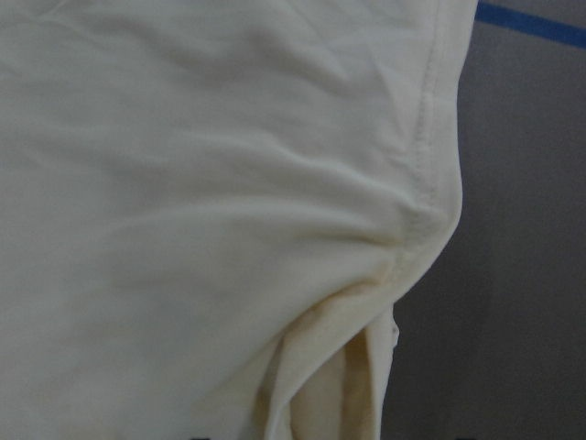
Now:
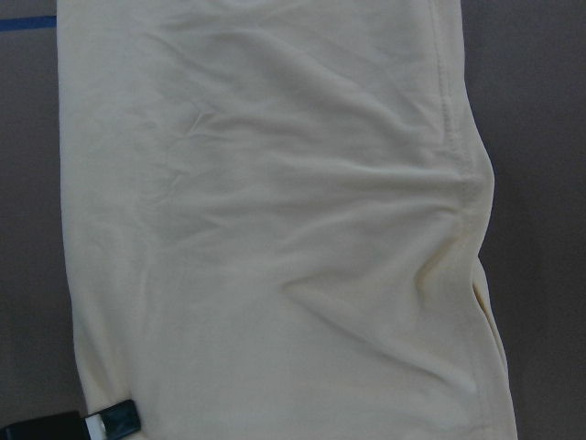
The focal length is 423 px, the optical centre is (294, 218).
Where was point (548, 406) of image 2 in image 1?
out of view
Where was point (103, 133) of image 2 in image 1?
out of view
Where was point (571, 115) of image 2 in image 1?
out of view
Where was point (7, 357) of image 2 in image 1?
out of view
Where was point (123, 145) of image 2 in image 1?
out of view
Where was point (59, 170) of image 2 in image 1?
out of view
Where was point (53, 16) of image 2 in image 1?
out of view
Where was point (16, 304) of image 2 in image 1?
out of view
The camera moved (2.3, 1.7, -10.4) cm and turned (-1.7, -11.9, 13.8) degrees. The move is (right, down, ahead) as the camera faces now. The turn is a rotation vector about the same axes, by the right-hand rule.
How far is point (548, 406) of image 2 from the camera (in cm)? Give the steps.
Same point in image 1: out of view, so can't triangulate
Depth ≈ 25.9 cm
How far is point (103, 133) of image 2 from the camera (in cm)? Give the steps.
Same point in image 1: out of view, so can't triangulate
Depth ≈ 31.6 cm
